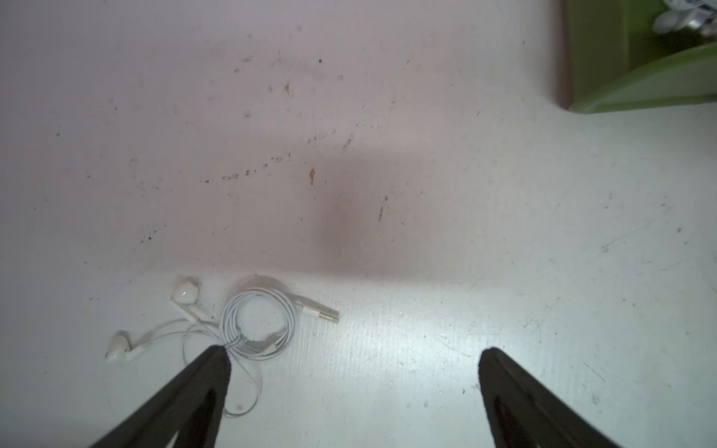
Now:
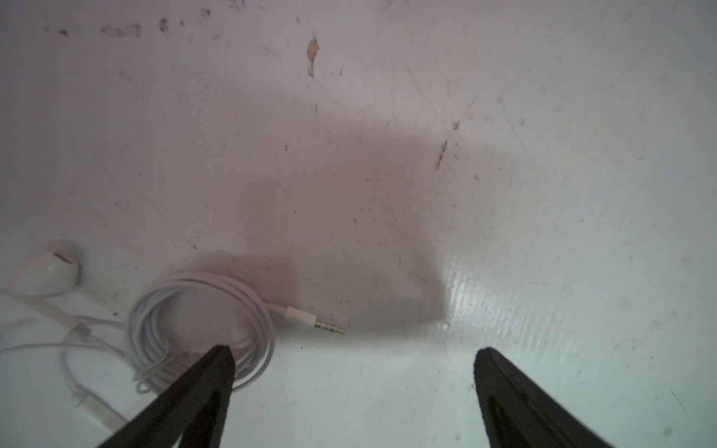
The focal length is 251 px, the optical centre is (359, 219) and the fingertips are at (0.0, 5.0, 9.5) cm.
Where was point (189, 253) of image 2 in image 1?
[252, 278]
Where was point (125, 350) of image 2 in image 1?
[219, 336]
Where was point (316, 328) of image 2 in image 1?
[321, 320]
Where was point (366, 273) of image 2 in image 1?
[347, 283]
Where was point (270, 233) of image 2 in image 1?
[294, 263]
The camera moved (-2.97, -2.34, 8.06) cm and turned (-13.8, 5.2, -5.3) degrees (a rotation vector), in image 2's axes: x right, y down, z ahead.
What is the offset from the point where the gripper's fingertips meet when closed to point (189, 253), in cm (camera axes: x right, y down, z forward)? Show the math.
Match in image 1: (252, 278)
Lens distortion: small, but non-square pixels can throw off triangulation
Depth ≈ 9.5 cm
Right of the camera = (x - centre x) × depth / focal length = (189 - 359) × 9.5 / 251 = -6.4 cm
Down from the camera = (y - centre y) × depth / focal length = (253 - 219) × 9.5 / 251 = 1.3 cm
From the fingertips = (right, down, depth) - fingertips = (-6.4, 1.3, 9.5) - (0.0, 5.0, 9.5) = (-6.4, -3.7, 0.0) cm
Between the fingers? no
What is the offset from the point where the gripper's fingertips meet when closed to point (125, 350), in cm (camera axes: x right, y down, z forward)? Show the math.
Match in image 1: (219, 336)
Lens distortion: small
With the camera's turn undone = (219, 336) rotated by (13.8, -5.2, 5.3) degrees = (192, 259)
Shift in y = 259 - 350 = -91 px
Pixels from centre = 259 - 219 = 40 px
Depth = (focal length × move down - pixels from centre × move ahead) / shift = (251 × (-2.34) - 40 × 8.06) / (-91) = (-587.34 - 322.4) / (-91) = -909.74 / (-91) = 10.0 cm
Right of the camera ≈ -9.4 cm
Down from the camera ≈ 4.9 cm
From the fingertips = (right, down, depth) - fingertips = (-9.4, 4.9, 10.0) - (0.0, 5.0, 9.5) = (-9.4, -0.1, 0.5) cm
Between the fingers? no
